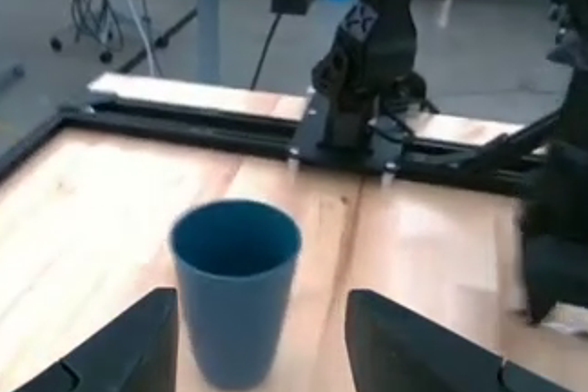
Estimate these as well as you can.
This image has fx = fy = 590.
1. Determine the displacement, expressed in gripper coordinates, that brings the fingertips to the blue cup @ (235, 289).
3 millimeters right / 109 millimeters down / 228 millimeters forward
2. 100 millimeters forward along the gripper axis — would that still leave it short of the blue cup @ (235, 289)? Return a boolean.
true
